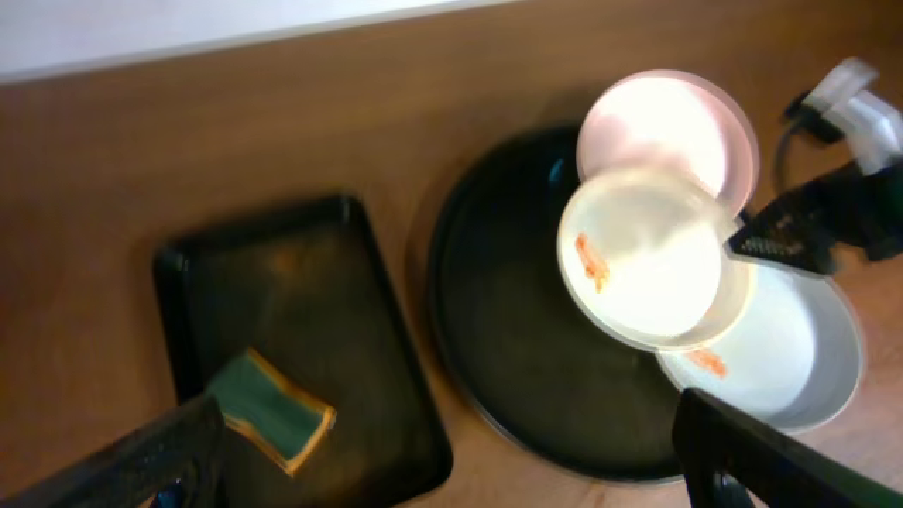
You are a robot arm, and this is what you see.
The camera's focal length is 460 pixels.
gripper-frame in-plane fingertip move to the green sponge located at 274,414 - Left: 5.6 in, then down: 8.0 in
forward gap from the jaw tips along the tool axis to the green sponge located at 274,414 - 7.9 in
